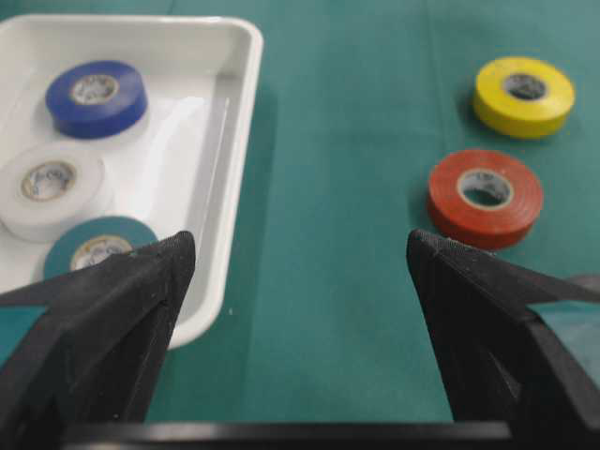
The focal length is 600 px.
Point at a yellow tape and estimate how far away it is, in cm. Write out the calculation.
Location: (523, 98)
Opposite edges: (474, 97), (574, 97)
Span in pixels = 574 − 474 = 100 px
Physical span ≈ 7.5 cm
Distance from the camera = focal length × physical span ÷ span in pixels = 600 × 7.5 ÷ 100 = 45.0 cm
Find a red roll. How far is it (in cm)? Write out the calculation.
Location: (492, 224)
Opposite edges: (428, 180), (538, 216)
Span in pixels = √((538 − 428)² + (216 − 180)²) = 116 px
Physical span ≈ 7.3 cm
Distance from the camera = focal length × physical span ÷ span in pixels = 600 × 7.3 ÷ 116 = 37.8 cm
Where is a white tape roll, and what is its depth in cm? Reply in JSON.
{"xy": [54, 187], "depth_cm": 41.0}
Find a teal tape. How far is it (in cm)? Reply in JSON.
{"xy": [127, 229], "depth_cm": 38.1}
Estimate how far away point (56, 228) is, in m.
0.389
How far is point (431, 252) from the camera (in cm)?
14.1
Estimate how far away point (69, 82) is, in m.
0.468
